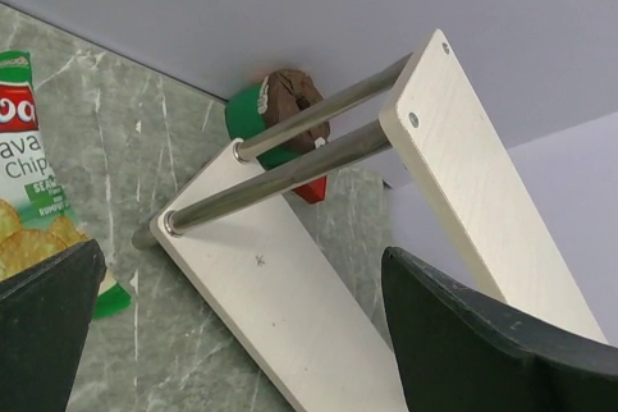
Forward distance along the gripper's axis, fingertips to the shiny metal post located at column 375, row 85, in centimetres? 33.8 centimetres forward.
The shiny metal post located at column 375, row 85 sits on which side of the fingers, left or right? Right, that's it.
